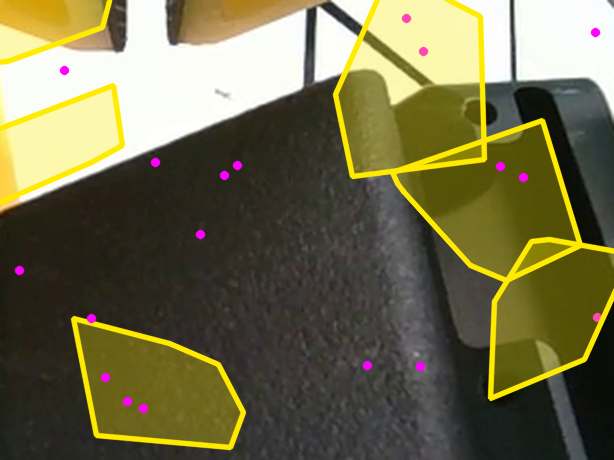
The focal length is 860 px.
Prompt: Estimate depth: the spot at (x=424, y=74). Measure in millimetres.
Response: 237

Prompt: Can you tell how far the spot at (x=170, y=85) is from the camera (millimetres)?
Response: 157

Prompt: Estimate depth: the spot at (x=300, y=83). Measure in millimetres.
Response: 190

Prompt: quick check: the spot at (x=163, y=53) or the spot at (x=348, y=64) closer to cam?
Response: spot at (x=163, y=53)

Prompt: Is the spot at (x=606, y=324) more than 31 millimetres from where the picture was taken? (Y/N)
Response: Y

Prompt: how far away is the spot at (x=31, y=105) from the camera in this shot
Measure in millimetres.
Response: 131

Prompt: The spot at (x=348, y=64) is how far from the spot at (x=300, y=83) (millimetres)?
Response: 21

